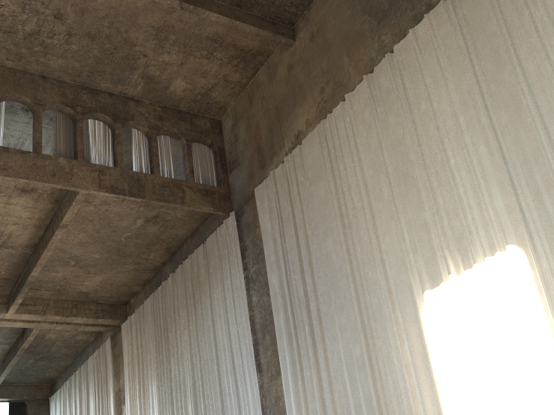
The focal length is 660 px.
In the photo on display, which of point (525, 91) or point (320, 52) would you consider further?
point (320, 52)

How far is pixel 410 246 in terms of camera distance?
10.2 metres

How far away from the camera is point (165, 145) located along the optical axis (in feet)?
53.3

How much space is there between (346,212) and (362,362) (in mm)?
2674

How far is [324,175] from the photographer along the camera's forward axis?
12.6 m

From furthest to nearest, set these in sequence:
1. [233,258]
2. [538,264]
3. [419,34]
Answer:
1. [233,258]
2. [419,34]
3. [538,264]

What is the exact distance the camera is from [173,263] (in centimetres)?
1853

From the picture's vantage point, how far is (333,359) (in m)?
11.5

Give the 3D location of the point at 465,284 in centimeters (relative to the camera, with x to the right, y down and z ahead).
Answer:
(266, 108, 925)

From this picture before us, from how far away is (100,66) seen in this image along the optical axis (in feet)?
49.0

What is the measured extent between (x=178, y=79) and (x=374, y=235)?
699cm

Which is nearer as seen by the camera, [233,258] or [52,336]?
[233,258]

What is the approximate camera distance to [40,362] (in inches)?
989

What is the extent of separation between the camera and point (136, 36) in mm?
14328

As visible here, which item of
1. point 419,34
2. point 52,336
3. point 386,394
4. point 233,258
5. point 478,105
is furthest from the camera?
point 52,336

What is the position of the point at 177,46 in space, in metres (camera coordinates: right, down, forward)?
(-2.16, -3.49, 14.74)

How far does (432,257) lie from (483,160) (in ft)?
5.25

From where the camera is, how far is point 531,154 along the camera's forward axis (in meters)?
8.64

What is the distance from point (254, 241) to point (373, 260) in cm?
441

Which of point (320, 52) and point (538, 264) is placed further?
point (320, 52)

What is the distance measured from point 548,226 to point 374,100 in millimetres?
4355

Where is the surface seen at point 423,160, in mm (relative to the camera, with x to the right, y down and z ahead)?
(2265, -726, 10299)

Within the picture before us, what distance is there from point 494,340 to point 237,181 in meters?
8.59
